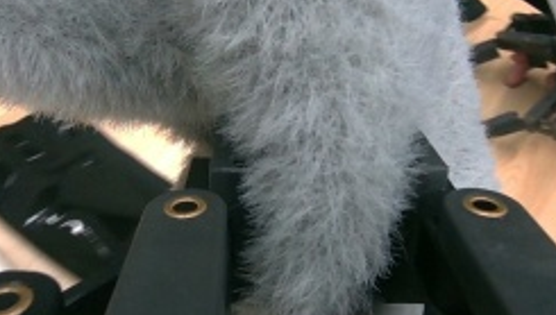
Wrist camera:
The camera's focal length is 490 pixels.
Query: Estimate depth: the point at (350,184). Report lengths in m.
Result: It's about 0.082 m away.
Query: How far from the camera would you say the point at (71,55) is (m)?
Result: Its depth is about 0.092 m.
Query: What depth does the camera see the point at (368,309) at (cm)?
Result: Roughly 8.5 cm from the viewpoint.
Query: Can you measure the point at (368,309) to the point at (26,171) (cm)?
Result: approx 33.4 cm
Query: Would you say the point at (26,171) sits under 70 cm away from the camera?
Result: Yes.
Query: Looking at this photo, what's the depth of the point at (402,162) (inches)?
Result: Its depth is about 3.4 in.
